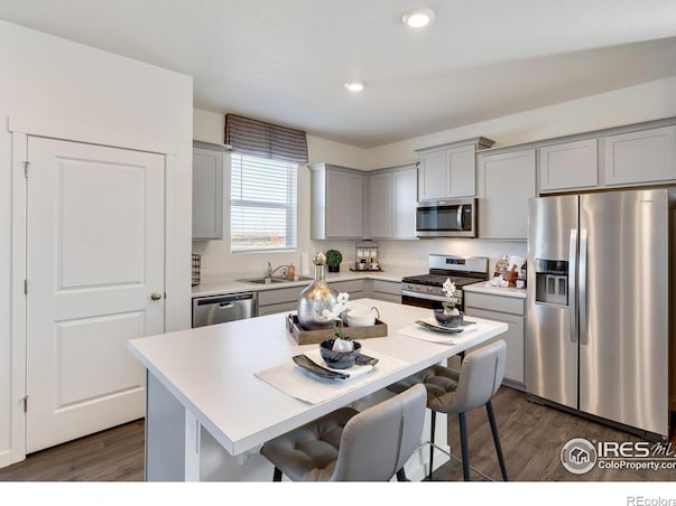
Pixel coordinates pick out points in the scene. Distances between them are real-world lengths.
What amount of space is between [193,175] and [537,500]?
3257 mm

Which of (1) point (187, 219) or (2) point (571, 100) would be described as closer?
(1) point (187, 219)

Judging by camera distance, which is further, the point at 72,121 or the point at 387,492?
the point at 72,121

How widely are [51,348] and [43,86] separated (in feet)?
5.32

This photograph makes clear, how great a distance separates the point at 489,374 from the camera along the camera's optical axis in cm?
165

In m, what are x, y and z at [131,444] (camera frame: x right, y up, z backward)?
(-1.33, -1.24, -2.41)

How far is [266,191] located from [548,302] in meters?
3.06

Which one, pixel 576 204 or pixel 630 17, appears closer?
pixel 630 17

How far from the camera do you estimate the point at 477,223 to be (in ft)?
12.6

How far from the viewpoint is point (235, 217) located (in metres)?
4.08

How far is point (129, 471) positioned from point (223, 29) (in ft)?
8.70

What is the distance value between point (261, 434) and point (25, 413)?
220 cm

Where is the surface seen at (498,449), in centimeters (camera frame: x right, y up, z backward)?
(79, -97, -184)

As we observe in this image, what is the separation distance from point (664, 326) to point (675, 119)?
1.46 metres

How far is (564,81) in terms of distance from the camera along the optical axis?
3015 mm

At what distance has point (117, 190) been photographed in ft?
8.44

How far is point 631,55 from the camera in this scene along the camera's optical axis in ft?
8.48

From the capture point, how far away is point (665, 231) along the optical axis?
93.1 inches

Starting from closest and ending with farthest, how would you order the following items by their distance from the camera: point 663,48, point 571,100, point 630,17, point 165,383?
point 165,383 → point 630,17 → point 663,48 → point 571,100

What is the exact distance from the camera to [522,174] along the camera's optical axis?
3.45 metres

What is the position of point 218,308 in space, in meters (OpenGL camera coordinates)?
(-1.01, -0.47, -3.14)

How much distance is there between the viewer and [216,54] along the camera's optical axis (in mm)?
2562

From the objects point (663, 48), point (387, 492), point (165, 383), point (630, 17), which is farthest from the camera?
point (663, 48)
